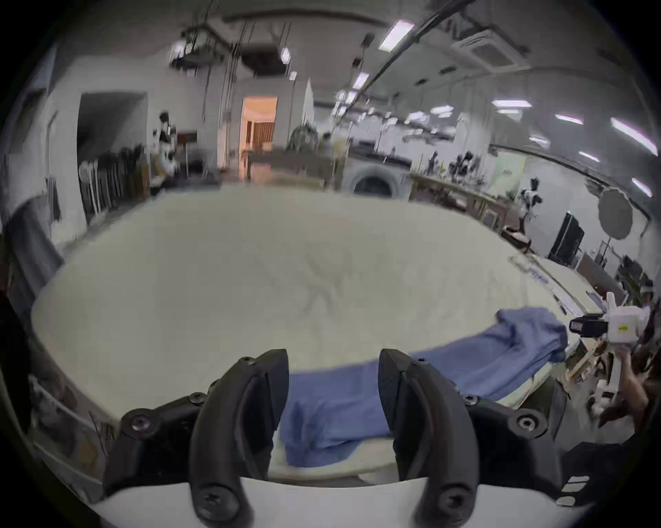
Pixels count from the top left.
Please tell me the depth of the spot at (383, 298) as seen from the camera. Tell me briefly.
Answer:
Close to 37.6 cm.
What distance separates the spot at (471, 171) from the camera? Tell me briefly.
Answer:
About 337.0 cm from the camera.
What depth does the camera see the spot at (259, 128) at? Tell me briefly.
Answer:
The depth is 498.4 cm.
